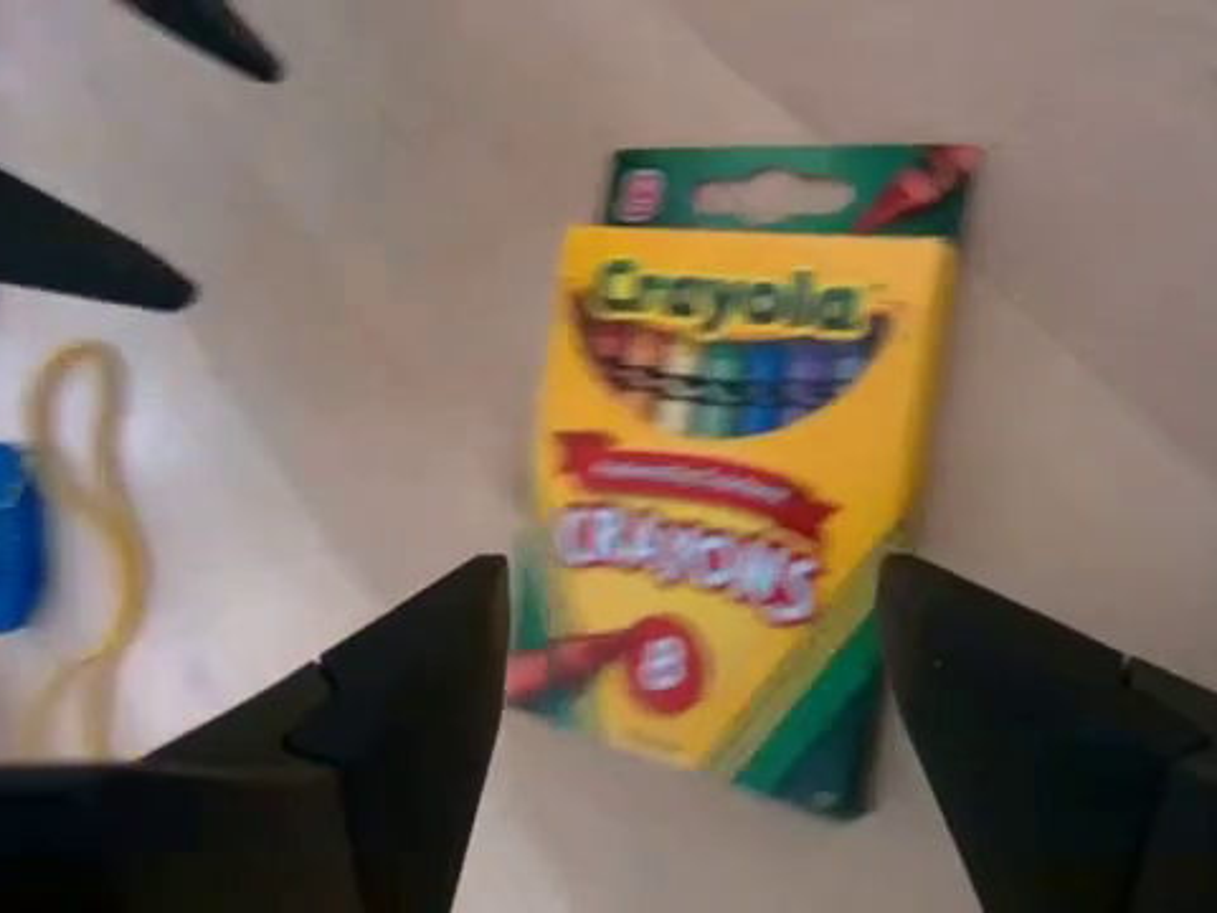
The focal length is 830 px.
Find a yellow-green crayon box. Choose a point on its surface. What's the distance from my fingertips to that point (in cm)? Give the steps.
Where the fingertips would meet: pixel (705, 592), depth ≈ 10.9 cm
Yellow-green crayon box: pixel (731, 432), depth ≈ 14.5 cm
Ahead = object depth - fingertip depth = 14.5 - 10.9 = 3.6 cm
Right of the fingertips ≈ 0.8 cm
Down from the fingertips ≈ -2.2 cm
Total distance = √(ahead² + right² + down²) = √(3.6² + 0.8² + (-2.2)²) = 4.3 cm
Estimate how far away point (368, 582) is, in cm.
19.9
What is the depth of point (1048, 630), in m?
0.082
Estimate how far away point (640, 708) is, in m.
0.152
